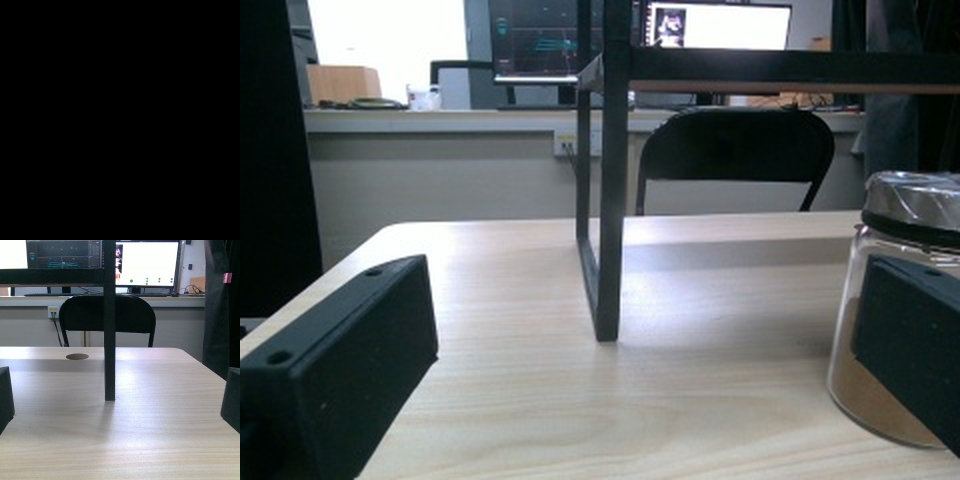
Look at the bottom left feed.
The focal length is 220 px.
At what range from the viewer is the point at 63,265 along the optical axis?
5.672ft

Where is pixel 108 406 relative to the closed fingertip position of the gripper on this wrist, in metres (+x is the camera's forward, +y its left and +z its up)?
(0.168, 0.012, -0.052)

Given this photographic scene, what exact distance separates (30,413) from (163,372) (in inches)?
9.88

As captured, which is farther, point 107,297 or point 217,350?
point 217,350

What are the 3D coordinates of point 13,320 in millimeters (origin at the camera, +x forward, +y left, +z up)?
(1449, 748, 278)

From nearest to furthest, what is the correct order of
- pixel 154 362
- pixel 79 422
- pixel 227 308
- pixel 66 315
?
pixel 79 422 → pixel 154 362 → pixel 66 315 → pixel 227 308

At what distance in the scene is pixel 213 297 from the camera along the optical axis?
131.2 centimetres

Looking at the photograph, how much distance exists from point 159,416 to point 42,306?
4.619 feet

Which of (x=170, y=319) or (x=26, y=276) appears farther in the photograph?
(x=170, y=319)

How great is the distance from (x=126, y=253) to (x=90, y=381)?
164.3cm

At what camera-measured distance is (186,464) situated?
7.60 inches

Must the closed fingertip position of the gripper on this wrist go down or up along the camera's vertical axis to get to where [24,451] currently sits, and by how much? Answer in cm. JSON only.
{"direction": "down", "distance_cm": 7.6}

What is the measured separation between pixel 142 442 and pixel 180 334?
1.409 m

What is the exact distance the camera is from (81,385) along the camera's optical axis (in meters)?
0.340

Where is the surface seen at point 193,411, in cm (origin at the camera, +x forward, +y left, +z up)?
(28.2, -9.0, -6.4)

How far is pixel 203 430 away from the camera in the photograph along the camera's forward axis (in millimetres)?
244

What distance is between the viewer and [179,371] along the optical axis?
0.422 metres

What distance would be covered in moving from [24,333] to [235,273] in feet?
4.407

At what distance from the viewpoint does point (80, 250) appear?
171.0cm

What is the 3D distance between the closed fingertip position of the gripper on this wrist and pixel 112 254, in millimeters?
139

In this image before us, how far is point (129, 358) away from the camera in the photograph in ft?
1.601

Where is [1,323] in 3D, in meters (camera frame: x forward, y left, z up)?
(1.439, 0.832, 0.257)

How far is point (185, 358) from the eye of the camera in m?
0.508

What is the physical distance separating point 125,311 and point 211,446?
0.798 m

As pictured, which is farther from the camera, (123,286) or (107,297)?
(123,286)

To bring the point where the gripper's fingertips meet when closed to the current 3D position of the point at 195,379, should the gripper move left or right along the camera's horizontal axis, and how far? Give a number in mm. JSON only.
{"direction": "right", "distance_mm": 132}

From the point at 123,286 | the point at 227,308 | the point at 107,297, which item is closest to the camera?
the point at 107,297
